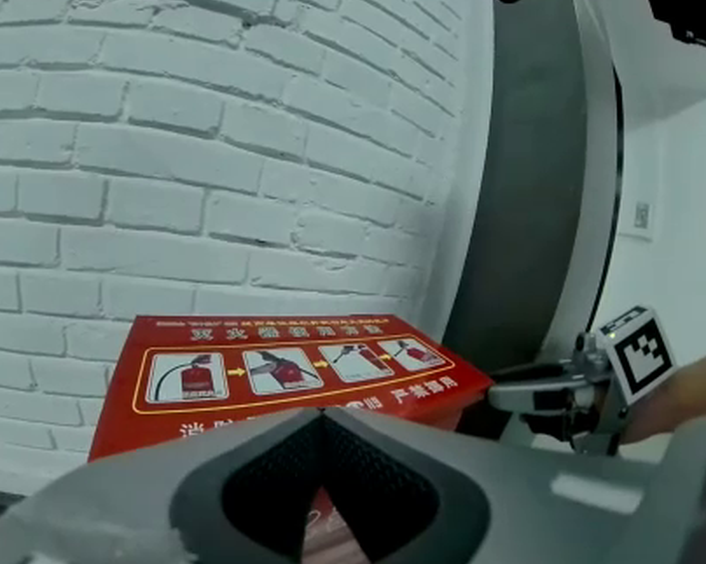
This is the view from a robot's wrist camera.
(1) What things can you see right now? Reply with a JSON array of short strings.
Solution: ["white brick wall", "red box with printed pictures and text", "grey vertical panel", "gripper fingers", "second gripper-like device", "black-and-white square marker", "part of a person's hand or arm"]
(2) What's the range from the camera to the surface at 542,273?
Solution: 39.9cm.
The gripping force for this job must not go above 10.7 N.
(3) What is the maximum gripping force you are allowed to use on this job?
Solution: The maximum gripping force is 10.7 N.
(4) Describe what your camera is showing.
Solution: A gripper points at a red box printed with fire extinguisher instructions beside a white brick wall, with another gripper-like device carrying a black-and-white marker on the right.
(5) Which is further into the scene, the surface at 193,308 or the surface at 168,130?
Solution: The surface at 193,308.
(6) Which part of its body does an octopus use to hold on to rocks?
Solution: The suckers on its arms
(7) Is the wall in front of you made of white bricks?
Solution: Yes, the wall is white brick.
(8) Which one is less deep in the scene, the box lid at 268,371 or the surface at 336,95?
Solution: The box lid at 268,371.
